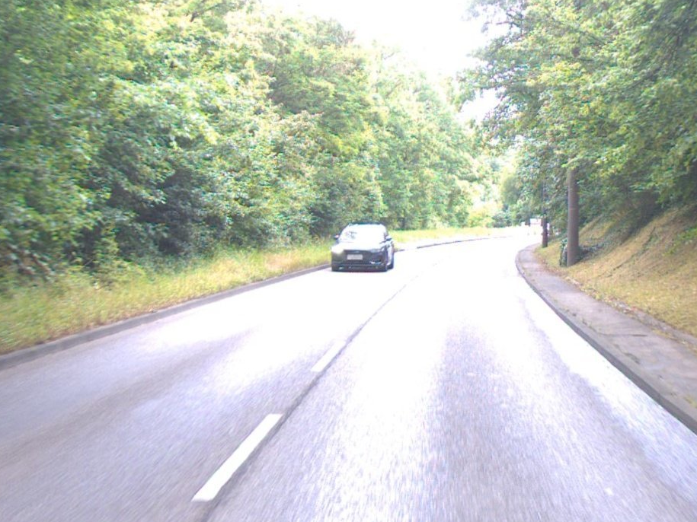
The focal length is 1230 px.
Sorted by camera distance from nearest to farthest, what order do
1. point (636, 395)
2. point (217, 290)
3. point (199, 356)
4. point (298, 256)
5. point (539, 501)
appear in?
point (539, 501) < point (636, 395) < point (199, 356) < point (217, 290) < point (298, 256)

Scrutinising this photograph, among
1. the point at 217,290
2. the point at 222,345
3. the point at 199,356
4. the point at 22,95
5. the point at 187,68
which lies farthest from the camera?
the point at 187,68

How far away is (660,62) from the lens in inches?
837

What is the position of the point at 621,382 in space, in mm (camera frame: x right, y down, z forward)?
(2719, 1155, 12120)

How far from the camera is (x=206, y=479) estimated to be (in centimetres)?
752

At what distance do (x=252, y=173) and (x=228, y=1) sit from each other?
4.34 meters

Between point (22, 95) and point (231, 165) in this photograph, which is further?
point (231, 165)

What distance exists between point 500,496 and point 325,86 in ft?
148

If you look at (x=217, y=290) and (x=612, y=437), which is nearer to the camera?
(x=612, y=437)

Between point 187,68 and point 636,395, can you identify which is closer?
point 636,395

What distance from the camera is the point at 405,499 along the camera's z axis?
23.1ft

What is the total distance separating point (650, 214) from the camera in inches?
1375

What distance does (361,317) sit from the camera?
2000cm

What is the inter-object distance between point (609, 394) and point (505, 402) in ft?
3.73

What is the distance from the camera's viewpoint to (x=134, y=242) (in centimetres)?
2740

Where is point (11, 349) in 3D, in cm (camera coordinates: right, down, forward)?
(-368, 92, 1394)

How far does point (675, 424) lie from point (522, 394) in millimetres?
1880

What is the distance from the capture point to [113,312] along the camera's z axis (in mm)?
18405

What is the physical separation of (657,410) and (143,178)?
58.6ft

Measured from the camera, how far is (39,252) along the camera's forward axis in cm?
2130

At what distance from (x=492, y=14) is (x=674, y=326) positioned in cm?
3900

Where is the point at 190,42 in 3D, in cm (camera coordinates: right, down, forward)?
(-399, -532, 3162)

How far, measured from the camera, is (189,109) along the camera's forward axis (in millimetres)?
24922
